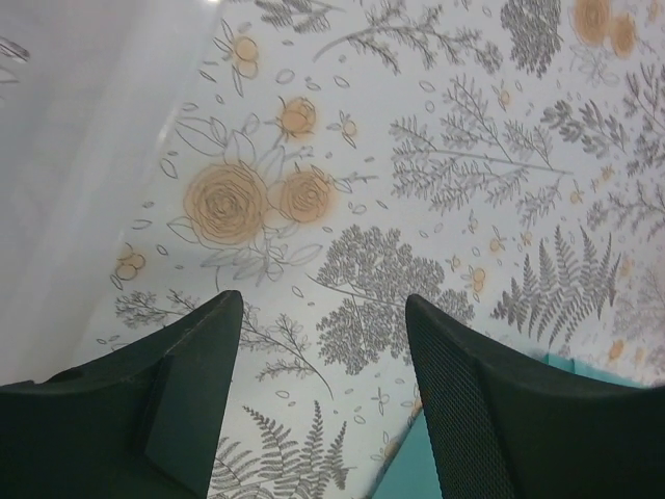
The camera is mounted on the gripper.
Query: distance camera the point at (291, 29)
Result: 19.3 centimeters
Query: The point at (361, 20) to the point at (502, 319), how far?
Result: 22.2 centimeters
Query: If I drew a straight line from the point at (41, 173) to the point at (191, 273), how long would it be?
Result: 7.3 centimeters
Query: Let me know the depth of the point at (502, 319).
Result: 29.9 centimeters
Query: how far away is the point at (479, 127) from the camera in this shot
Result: 25.5 centimeters
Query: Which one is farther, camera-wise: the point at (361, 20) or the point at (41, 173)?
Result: the point at (361, 20)
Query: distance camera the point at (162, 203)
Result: 18.2 centimeters
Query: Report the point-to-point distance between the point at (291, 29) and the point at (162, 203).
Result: 10.2 centimeters
